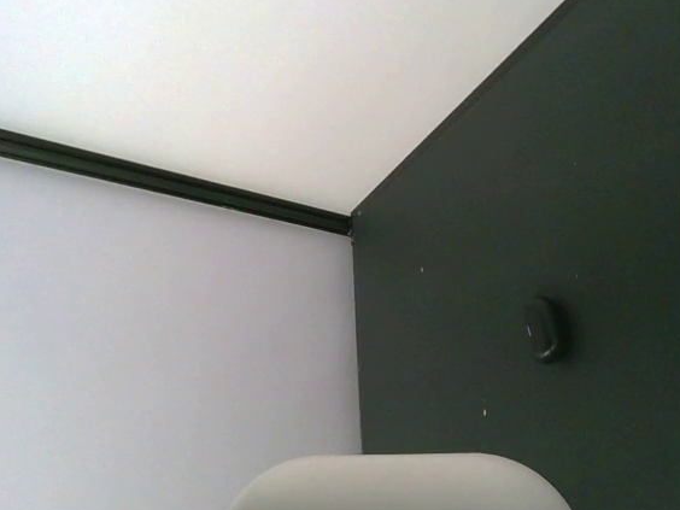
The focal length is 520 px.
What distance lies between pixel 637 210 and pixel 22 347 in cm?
73.0

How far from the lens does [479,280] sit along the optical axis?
0.608 meters

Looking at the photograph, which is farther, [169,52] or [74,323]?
[74,323]

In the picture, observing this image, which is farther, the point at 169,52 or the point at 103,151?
the point at 103,151

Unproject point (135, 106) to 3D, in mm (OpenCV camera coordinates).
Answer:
(-276, -202, 743)

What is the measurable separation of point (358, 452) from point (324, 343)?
19.0 cm

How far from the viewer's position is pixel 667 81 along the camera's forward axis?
1.422 ft

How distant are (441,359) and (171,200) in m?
0.517

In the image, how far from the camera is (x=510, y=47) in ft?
2.156

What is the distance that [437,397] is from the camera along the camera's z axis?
636 millimetres

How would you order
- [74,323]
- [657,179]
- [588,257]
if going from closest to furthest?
[657,179] → [588,257] → [74,323]

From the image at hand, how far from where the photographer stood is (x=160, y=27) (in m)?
0.630

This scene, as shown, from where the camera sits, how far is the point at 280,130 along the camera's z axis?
79.1 centimetres

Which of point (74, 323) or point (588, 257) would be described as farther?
point (74, 323)

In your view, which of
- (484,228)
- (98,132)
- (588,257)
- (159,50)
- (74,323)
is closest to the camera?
(588,257)

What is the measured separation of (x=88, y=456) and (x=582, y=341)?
606mm

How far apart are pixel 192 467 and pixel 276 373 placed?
0.184 metres

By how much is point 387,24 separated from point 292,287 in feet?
1.530

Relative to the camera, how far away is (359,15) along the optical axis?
616 millimetres

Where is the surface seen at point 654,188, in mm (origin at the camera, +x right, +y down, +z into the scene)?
(270, -57, 424)

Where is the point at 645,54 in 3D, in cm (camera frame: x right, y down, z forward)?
(28.2, -18.5, 45.8)

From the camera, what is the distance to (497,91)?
0.648 meters

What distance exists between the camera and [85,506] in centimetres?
65.4
